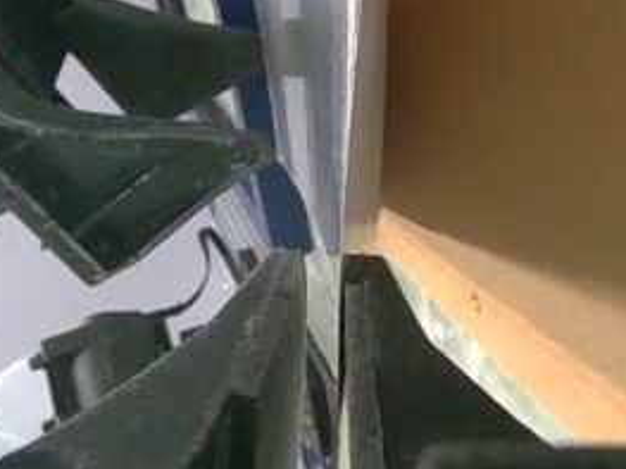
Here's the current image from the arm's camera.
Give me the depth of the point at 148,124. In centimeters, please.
The depth is 36.9 centimeters.
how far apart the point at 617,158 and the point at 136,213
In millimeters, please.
Roughly 246 millimeters.
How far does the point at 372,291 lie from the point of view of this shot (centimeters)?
Maybe 12.3 centimeters.
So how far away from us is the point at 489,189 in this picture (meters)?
0.234 meters or so.
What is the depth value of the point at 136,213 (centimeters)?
Estimated at 38.8 centimeters.
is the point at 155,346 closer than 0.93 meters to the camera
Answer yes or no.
yes
